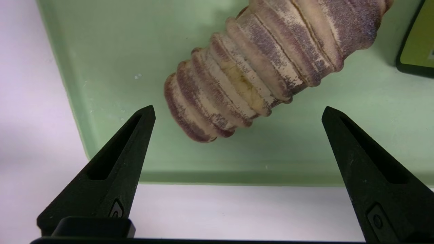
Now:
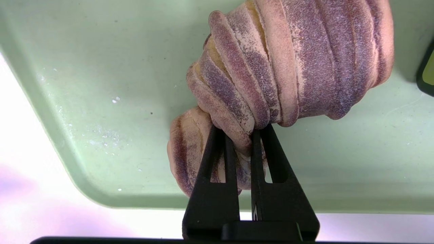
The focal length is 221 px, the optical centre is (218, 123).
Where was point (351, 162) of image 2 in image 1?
hidden
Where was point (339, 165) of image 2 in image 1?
hidden
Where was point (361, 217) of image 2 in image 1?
hidden
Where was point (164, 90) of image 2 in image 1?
hidden
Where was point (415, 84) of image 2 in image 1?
[395, 67]
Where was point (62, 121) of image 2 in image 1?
[85, 95]
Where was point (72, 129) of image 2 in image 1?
[92, 103]
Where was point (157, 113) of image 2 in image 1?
hidden
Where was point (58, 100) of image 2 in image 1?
[84, 75]
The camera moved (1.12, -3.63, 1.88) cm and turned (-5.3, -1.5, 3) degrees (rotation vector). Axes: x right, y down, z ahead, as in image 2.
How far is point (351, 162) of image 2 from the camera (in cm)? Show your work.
In image 1: hidden, so can't triangulate
Depth by eye ≈ 15.6 cm
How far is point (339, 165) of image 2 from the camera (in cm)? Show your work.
In image 1: hidden, so can't triangulate
Depth by eye ≈ 15.8 cm
